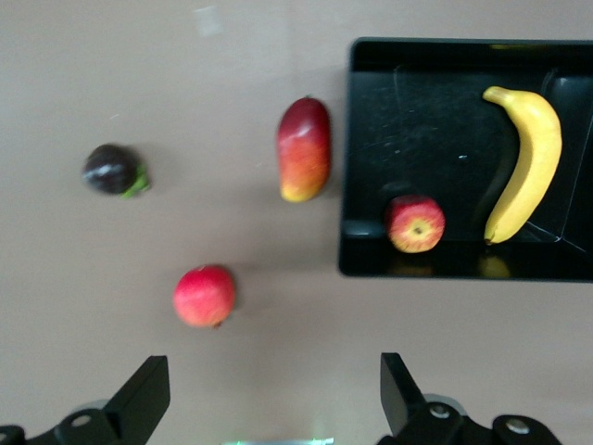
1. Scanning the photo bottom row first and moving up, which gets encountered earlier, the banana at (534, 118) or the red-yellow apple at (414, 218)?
the red-yellow apple
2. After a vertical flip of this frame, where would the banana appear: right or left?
right
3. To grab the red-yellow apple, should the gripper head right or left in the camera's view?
right
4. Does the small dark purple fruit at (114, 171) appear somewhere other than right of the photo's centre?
yes
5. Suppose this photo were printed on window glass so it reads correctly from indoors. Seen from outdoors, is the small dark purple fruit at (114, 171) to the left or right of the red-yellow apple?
right
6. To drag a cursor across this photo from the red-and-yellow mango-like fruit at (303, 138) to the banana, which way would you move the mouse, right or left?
right
